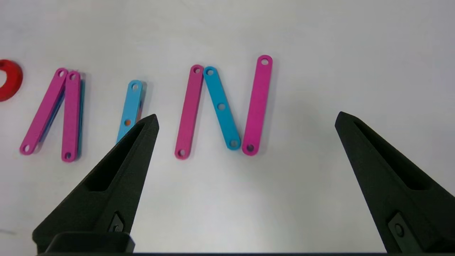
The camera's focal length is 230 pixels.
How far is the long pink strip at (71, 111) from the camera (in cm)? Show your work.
True size ≈ 13.0 cm
Endpoints: (69, 162), (74, 71)
Size in pixels = √((74 - 69)² + (162 - 71)²) = 91 px
Depth = focal length × true size / size in pixels = 230 × 13.0 / 91 = 32.9 cm
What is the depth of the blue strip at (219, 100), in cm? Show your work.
True size ≈ 11.6 cm
Endpoints: (208, 66), (235, 149)
Size in pixels = √((235 - 208)² + (149 - 66)²) = 87 px
Depth = focal length × true size / size in pixels = 230 × 11.6 / 87 = 30.7 cm
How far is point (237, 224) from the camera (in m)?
0.263
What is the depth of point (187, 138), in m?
0.289
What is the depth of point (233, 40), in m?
0.320
